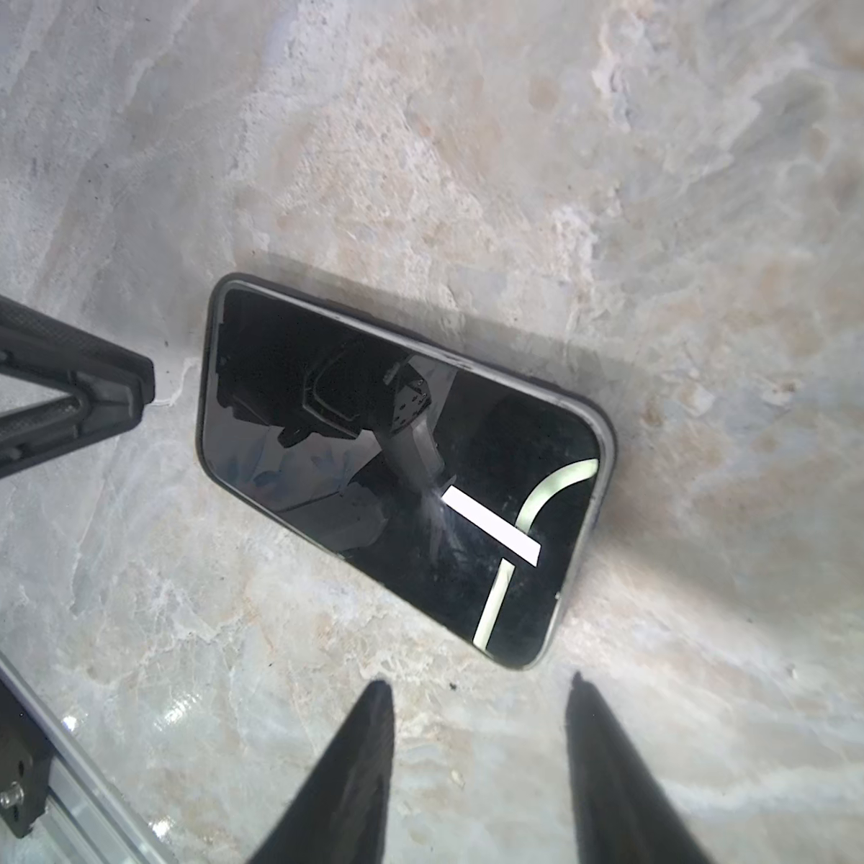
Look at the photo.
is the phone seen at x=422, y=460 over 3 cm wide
Yes
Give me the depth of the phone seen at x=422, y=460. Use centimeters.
14.1
